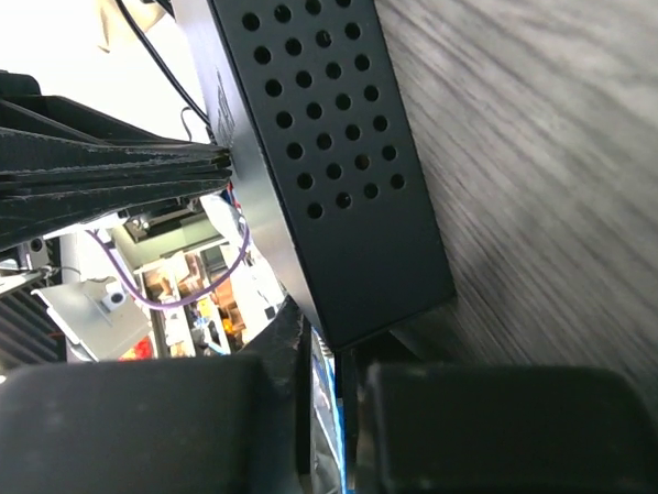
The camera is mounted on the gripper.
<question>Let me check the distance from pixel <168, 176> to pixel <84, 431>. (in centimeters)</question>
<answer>12.9 cm.</answer>
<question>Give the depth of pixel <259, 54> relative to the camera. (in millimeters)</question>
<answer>70 mm.</answer>
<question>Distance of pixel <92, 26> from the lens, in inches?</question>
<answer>17.7 in.</answer>
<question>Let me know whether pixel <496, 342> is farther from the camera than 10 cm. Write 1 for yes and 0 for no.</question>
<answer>0</answer>
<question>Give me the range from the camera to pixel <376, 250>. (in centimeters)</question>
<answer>7.6 cm.</answer>
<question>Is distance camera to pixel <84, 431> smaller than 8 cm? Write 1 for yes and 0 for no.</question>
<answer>1</answer>
